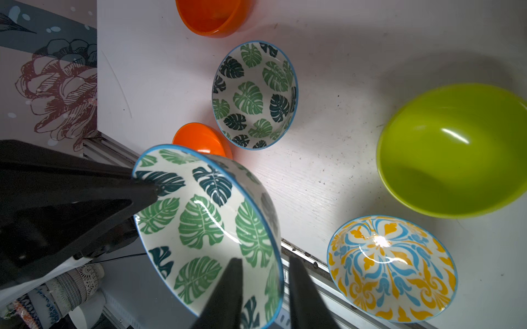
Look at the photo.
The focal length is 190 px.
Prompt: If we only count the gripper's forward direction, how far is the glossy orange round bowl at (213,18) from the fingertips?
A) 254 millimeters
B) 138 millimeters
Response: A) 254 millimeters

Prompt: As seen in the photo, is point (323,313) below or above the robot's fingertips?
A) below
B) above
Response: A) below

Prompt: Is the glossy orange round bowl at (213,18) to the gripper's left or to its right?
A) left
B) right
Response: A) left

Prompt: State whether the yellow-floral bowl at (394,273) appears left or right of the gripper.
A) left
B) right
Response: B) right

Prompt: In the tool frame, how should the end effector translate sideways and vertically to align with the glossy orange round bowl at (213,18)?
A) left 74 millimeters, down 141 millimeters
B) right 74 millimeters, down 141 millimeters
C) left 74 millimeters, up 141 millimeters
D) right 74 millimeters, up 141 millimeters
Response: C) left 74 millimeters, up 141 millimeters

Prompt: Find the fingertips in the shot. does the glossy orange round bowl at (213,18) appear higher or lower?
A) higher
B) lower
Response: A) higher

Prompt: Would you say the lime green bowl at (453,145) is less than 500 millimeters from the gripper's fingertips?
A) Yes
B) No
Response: A) Yes

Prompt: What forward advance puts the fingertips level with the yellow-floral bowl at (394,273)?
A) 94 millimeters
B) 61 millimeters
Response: A) 94 millimeters

